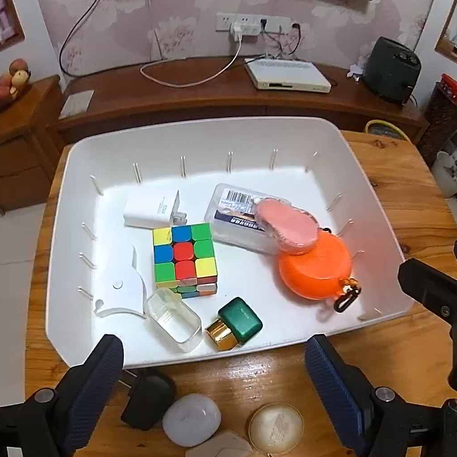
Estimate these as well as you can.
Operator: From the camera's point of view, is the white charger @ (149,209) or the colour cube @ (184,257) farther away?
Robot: the white charger
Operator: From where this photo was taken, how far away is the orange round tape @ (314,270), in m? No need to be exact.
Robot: approx. 0.24 metres
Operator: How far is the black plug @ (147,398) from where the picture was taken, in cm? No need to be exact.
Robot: approx. 22 centimetres
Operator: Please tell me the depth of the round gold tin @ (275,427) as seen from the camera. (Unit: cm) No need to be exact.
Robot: approx. 21 centimetres
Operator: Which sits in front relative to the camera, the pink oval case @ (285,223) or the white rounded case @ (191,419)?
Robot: the white rounded case
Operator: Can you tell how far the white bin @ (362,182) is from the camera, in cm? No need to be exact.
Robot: approx. 25 centimetres
